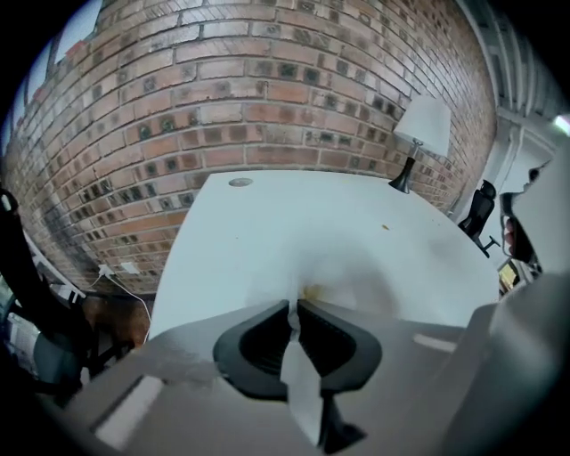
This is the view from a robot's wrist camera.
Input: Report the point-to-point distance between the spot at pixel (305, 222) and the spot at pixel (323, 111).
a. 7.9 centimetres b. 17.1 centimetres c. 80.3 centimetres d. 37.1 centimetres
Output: d
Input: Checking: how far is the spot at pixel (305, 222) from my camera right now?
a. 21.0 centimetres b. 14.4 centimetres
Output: a
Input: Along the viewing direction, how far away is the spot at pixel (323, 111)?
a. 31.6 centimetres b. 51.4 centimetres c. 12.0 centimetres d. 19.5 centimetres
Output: a
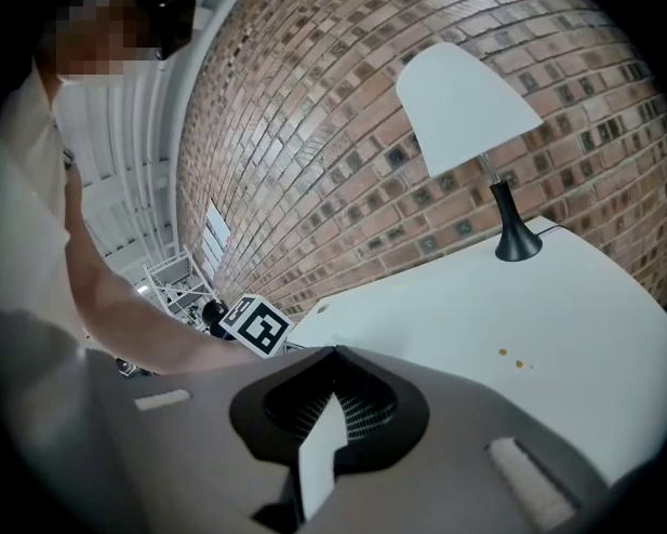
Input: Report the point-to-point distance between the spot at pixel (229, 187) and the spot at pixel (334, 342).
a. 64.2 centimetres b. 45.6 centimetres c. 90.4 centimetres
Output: c
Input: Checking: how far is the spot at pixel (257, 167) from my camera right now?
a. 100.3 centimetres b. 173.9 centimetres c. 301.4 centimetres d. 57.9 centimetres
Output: d
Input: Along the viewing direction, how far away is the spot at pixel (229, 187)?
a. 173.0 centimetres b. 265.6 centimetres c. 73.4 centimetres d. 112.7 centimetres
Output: c
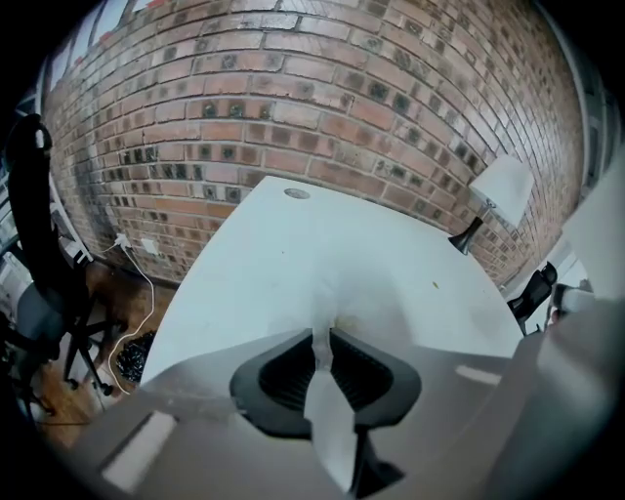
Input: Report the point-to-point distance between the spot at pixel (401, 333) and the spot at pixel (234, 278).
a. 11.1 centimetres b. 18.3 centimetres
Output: b
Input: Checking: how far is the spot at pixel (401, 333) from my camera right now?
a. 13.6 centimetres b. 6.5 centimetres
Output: a
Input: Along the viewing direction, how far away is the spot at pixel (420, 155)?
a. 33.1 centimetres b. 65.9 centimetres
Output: a
